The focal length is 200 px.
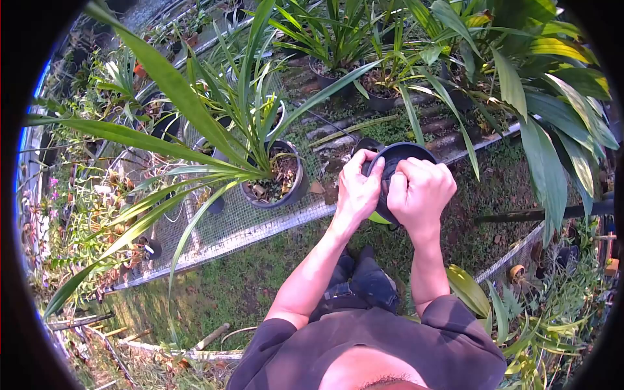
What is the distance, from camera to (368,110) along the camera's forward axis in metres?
0.739

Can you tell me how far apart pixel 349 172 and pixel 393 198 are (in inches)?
3.85

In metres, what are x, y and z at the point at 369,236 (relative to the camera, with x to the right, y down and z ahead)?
(0.316, 0.257, 1.355)

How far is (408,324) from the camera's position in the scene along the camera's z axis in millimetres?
262

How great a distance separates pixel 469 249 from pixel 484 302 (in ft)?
3.219

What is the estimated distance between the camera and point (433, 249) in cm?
28.2

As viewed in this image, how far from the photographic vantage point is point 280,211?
2.503ft

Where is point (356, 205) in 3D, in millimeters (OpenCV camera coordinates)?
(50, 9, 302)

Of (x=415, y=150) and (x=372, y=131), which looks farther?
(x=372, y=131)

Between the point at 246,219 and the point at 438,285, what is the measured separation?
712mm

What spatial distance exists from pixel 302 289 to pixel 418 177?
28.2cm

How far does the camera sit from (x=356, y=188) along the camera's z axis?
309 millimetres

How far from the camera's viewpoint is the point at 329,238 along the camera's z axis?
0.329 m

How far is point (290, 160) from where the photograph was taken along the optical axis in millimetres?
644

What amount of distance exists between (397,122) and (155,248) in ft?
4.218

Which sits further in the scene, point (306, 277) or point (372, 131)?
point (372, 131)

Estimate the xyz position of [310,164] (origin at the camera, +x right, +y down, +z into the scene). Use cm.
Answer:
(-4.8, -13.5, 74.9)

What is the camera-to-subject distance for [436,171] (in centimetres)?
23.0

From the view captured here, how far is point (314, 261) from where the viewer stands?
344mm

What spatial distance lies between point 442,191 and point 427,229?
0.060m
